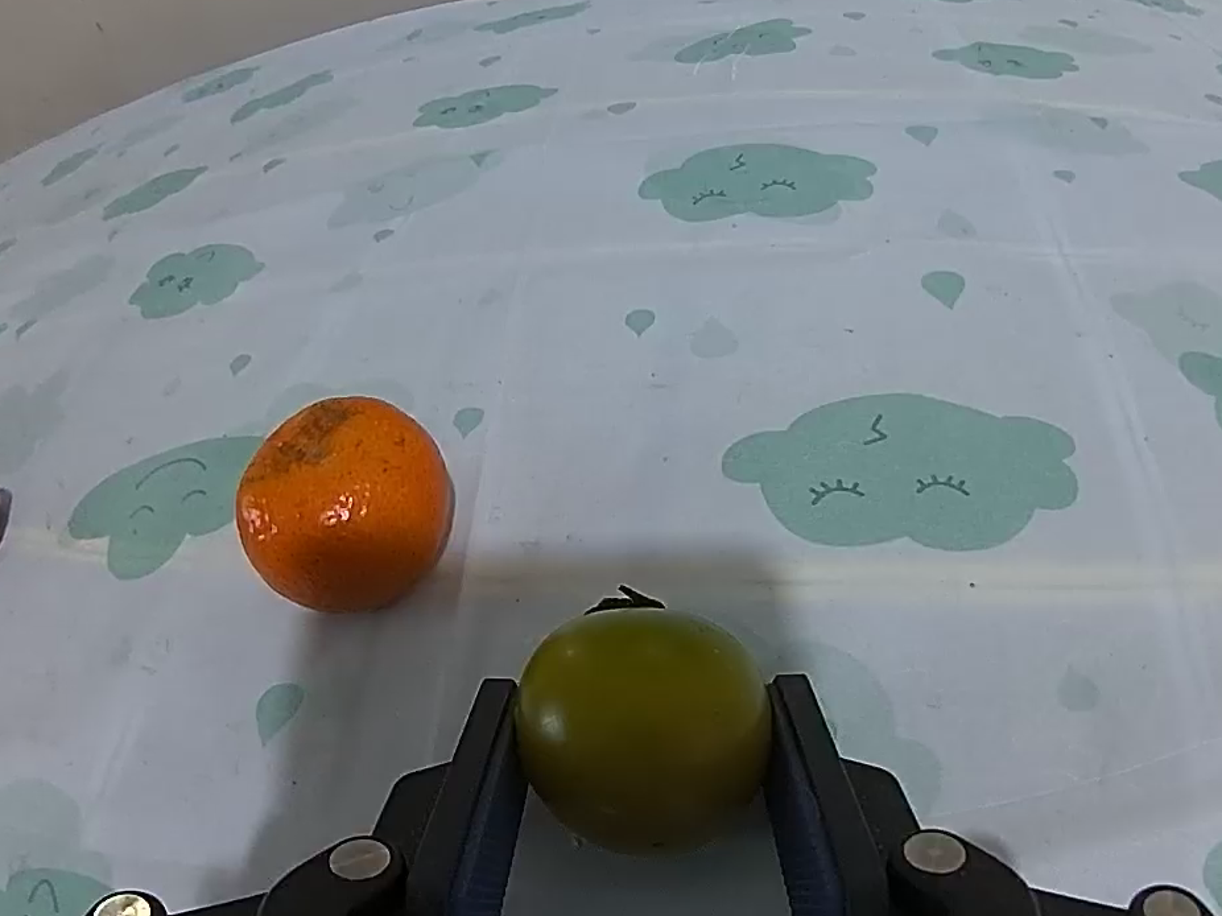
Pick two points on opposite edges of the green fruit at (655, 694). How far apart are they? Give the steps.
Actual size ≈ 3.4 cm
Edges: (593, 842), (690, 615)
Size in pixels = √((690 − 593)² + (842 − 615)²) = 247 px
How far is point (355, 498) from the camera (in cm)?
13.6
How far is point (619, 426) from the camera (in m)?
0.18
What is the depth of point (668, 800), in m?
0.10
